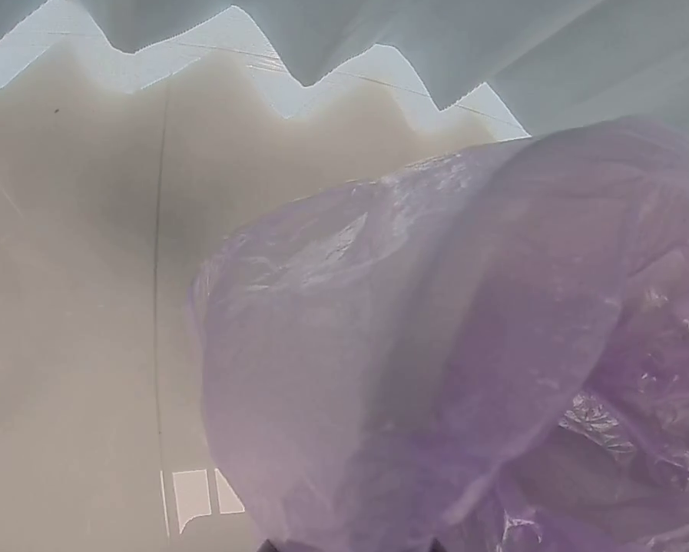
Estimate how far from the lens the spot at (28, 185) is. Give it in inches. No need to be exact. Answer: 13 inches or so.
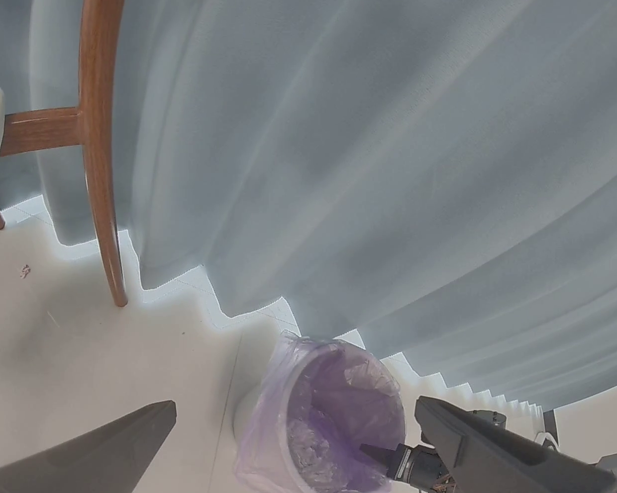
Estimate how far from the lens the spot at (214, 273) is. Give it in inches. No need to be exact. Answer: 20 inches or so.
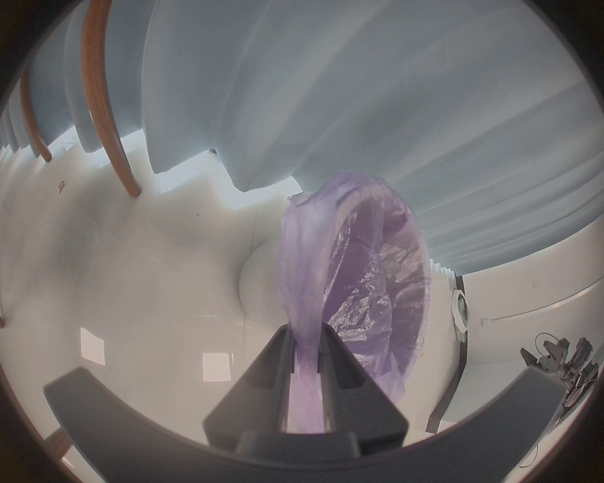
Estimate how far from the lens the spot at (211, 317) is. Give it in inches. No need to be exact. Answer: 10 inches or so.
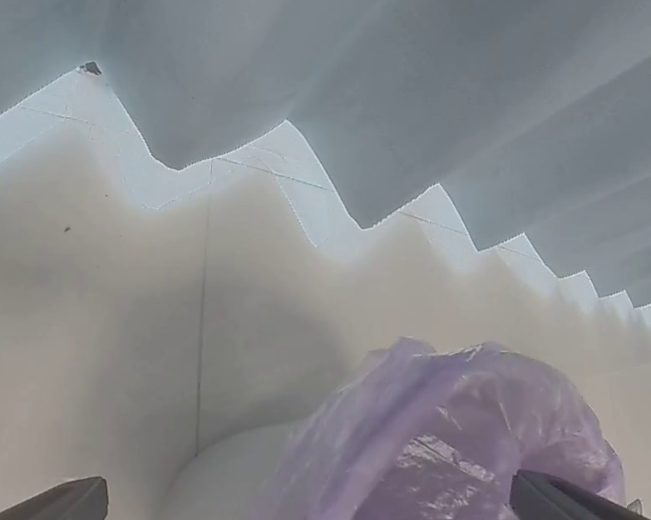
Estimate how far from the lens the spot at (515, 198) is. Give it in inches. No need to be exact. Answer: 20 inches or so.
